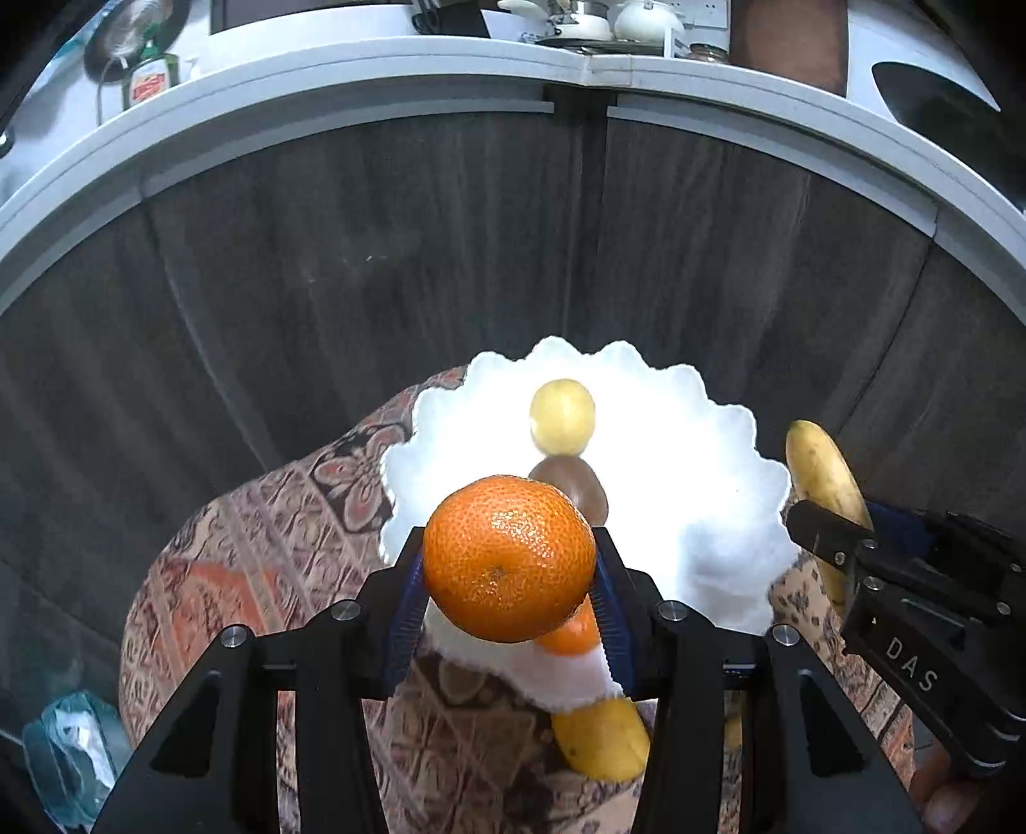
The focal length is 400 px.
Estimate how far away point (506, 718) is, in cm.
19.6
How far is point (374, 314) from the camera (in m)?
0.359
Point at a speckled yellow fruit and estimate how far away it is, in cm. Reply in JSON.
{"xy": [561, 407], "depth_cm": 30.1}
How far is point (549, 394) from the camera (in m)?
0.306
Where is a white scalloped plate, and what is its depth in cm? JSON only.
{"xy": [696, 502], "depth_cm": 28.7}
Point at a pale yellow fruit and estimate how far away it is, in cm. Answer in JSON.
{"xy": [603, 740], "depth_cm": 16.2}
